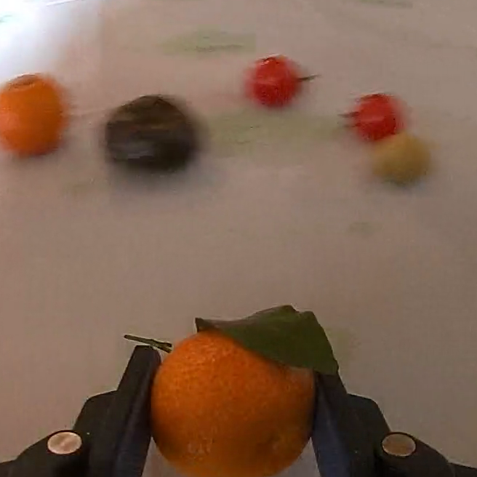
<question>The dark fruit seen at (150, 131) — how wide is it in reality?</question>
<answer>roughly 3.9 cm</answer>
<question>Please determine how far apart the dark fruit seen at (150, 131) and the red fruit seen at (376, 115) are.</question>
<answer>Roughly 10.9 cm in a straight line.</answer>
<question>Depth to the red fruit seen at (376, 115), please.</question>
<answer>It's 20.5 cm away.</answer>
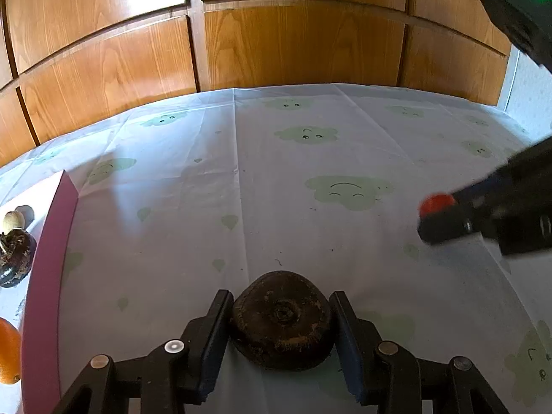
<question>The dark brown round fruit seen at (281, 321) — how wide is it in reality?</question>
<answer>roughly 4.0 cm</answer>
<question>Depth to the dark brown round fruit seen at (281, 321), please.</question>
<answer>It's 9.4 cm away.</answer>
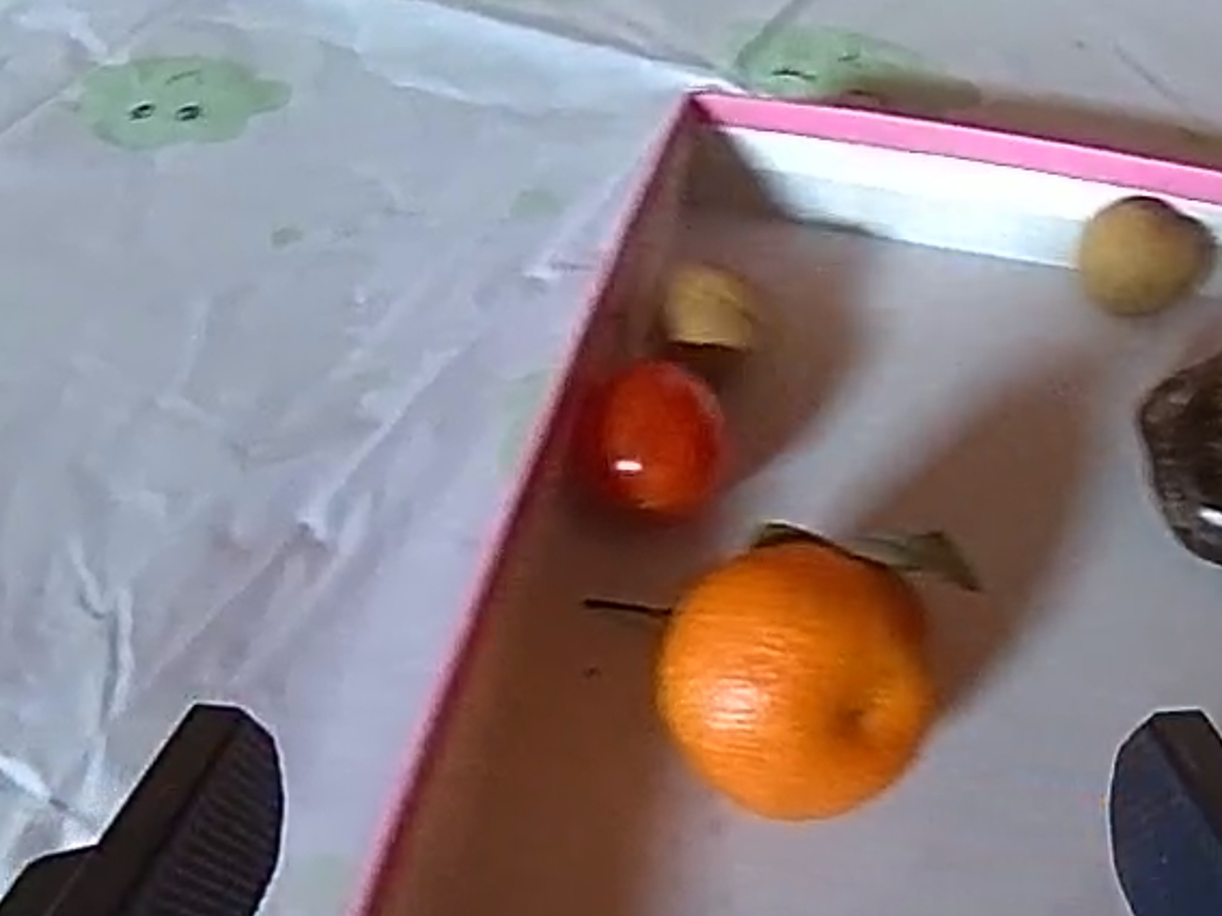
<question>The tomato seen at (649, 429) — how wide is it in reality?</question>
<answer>roughly 2.5 cm</answer>
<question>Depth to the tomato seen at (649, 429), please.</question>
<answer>It's 22.7 cm away.</answer>
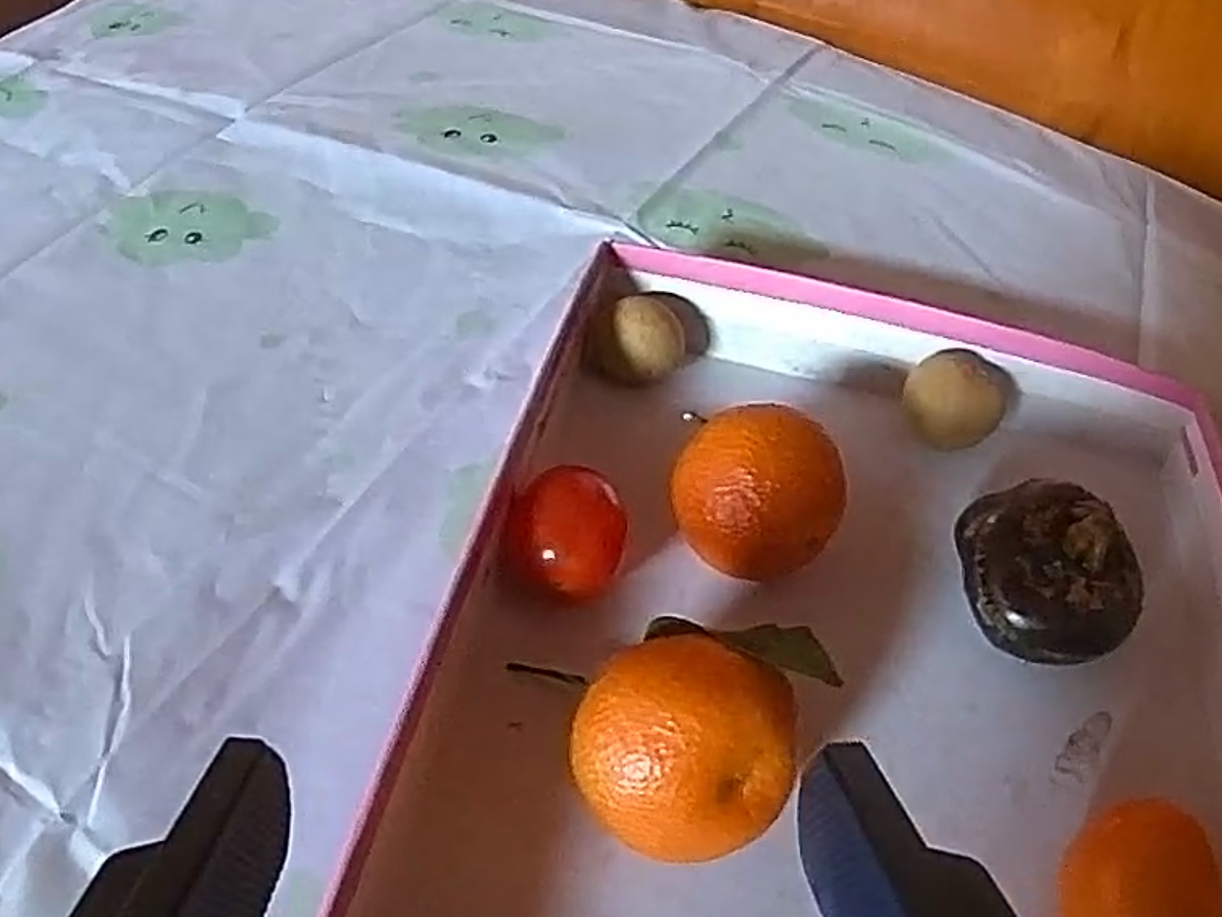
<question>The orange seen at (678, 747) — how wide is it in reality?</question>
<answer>roughly 3.8 cm</answer>
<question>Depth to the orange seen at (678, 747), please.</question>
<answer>It's 15.7 cm away.</answer>
